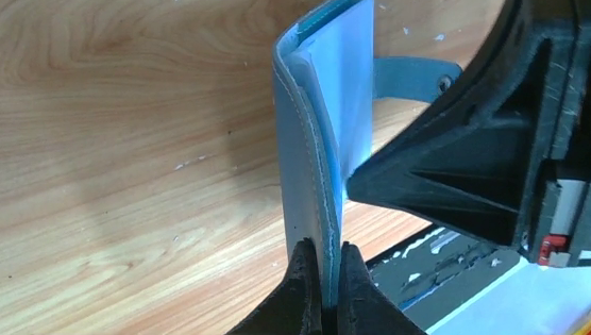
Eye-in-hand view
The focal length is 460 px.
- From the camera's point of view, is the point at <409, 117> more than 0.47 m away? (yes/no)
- No
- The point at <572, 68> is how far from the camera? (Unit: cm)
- About 12.0 cm
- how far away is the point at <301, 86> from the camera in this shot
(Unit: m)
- About 0.136 m
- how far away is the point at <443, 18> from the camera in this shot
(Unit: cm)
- About 23.8 cm
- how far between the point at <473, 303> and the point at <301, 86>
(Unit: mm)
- About 381 mm
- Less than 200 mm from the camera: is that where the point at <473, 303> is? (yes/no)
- No
